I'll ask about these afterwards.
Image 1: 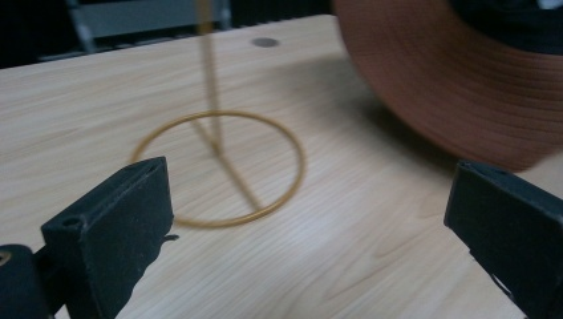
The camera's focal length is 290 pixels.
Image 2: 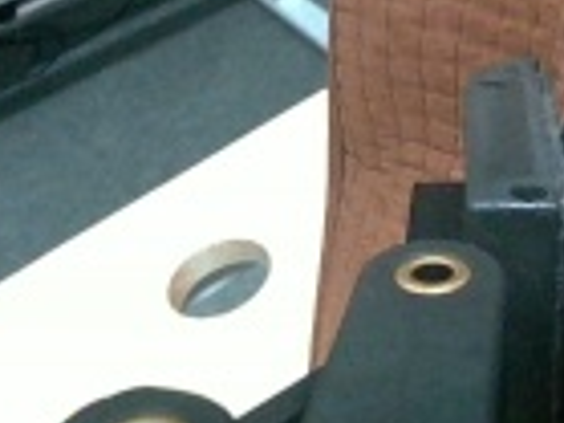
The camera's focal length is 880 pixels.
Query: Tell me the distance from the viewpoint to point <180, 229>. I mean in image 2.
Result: Approximately 473 mm.
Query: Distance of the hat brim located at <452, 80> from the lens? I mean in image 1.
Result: It's about 279 mm away.
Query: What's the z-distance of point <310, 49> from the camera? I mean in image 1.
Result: 503 mm from the camera.
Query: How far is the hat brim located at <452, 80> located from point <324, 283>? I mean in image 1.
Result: ~229 mm
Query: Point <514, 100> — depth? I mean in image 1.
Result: Roughly 254 mm.
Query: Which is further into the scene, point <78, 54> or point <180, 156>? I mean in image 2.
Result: My answer is point <78, 54>.
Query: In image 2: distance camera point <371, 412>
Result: Around 60 mm.
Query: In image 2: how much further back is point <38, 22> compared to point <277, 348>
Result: 1734 mm behind.
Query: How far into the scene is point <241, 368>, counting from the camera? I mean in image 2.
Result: That's 394 mm.
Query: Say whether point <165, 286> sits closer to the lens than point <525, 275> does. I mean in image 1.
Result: Nope.
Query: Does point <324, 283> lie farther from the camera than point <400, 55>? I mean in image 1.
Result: Nope.
